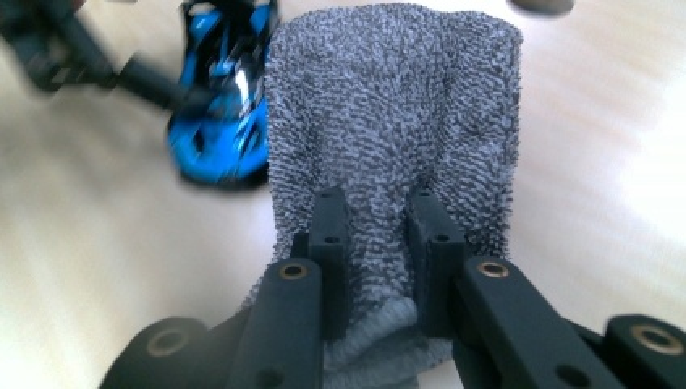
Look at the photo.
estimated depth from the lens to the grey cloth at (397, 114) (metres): 0.094
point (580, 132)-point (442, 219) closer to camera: point (442, 219)
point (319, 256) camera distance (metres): 0.065
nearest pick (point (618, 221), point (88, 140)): point (618, 221)
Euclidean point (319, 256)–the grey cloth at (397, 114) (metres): 0.048
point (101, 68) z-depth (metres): 0.155
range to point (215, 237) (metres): 0.180
